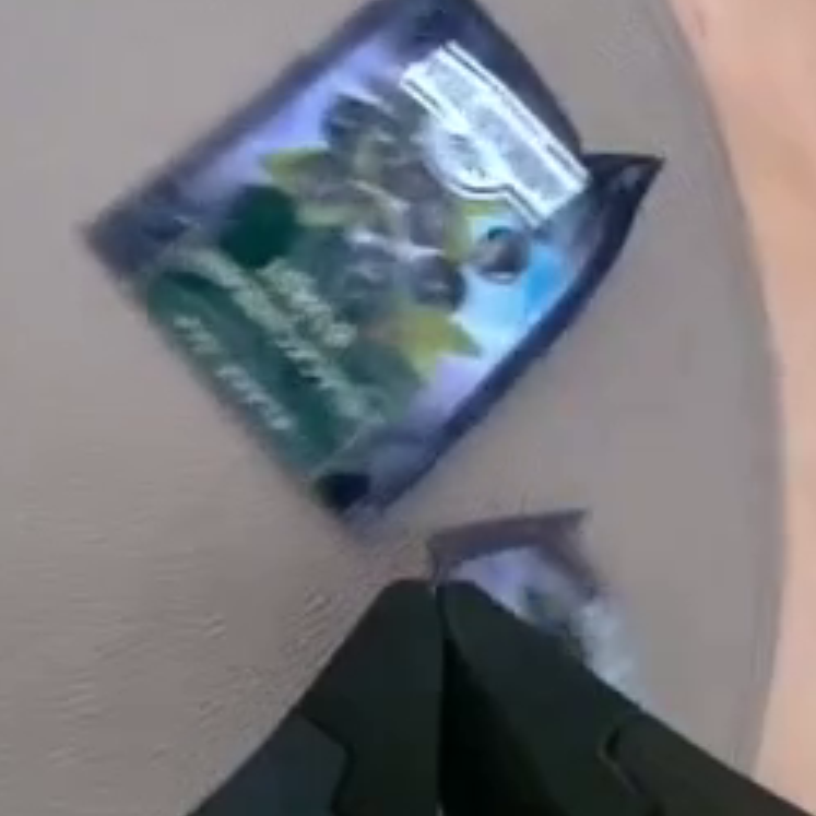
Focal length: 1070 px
Prompt: Is the breadth of the dark tea packet @ (365, 250) smaller than 100 mm? Answer yes or no.
Response: yes

Prompt: Camera distance of the dark tea packet @ (365, 250), in millimeters?
Response: 169

